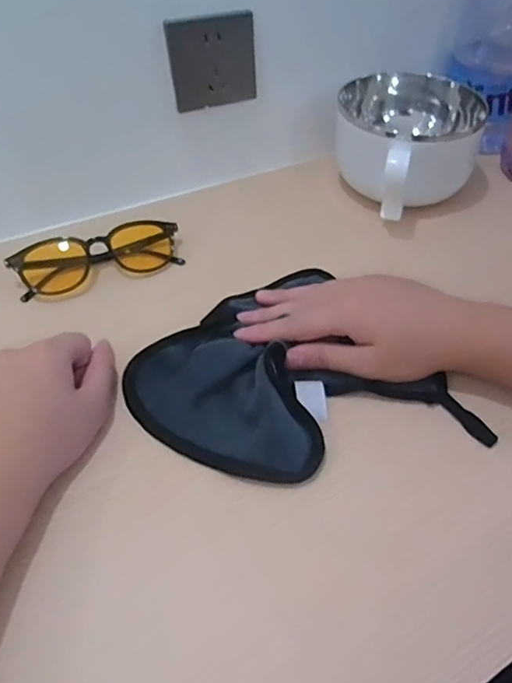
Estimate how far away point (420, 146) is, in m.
0.51
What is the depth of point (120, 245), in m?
0.46
